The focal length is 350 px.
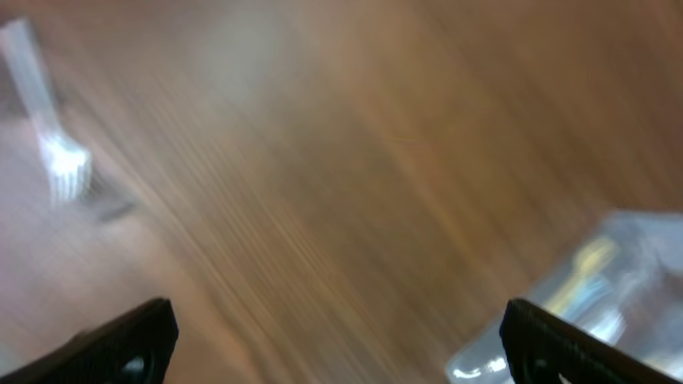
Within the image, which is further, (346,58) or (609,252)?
(609,252)

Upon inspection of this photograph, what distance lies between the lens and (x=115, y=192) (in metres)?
0.333

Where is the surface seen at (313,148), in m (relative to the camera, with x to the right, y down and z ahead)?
(-0.031, -0.046, 0.361)

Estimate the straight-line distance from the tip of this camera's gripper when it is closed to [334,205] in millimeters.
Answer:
273

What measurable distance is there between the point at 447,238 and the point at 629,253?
24.5 cm

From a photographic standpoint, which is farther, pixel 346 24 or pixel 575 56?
pixel 575 56

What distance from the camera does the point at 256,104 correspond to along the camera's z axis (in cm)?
34.9

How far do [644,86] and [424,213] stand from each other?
0.319 m

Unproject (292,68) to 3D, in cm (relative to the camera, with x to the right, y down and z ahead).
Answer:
(-5.1, -12.7, 35.3)

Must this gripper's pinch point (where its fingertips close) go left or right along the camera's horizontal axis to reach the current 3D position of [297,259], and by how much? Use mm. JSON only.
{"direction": "left", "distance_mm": 47}

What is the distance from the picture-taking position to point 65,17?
318 millimetres

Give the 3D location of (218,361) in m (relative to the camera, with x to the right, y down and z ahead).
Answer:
(-0.129, 0.175, 0.358)

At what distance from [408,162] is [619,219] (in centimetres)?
28.3

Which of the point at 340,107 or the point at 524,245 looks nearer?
the point at 340,107

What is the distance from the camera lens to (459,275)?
0.395 metres

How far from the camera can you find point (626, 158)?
42.1 centimetres

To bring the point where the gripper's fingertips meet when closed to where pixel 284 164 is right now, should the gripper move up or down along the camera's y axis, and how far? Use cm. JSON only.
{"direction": "up", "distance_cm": 6.3}

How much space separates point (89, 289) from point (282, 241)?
0.629 ft

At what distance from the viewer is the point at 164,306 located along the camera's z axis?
9.1 cm

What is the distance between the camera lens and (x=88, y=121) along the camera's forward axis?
0.326 m

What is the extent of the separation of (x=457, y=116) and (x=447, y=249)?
14.8 centimetres

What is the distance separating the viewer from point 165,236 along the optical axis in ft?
1.126

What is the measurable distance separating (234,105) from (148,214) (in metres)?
0.137

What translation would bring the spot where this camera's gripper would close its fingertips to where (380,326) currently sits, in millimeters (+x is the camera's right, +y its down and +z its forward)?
(43, 115, 289)

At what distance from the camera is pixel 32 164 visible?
0.321m
